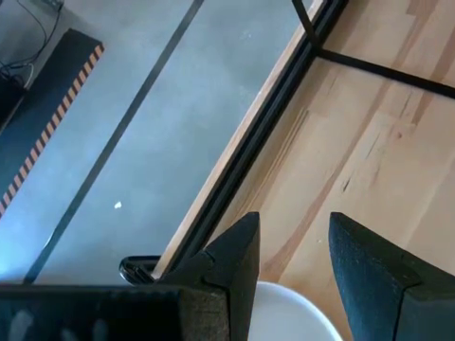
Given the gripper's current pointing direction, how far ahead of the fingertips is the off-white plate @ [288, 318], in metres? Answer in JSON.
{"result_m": 0.140}
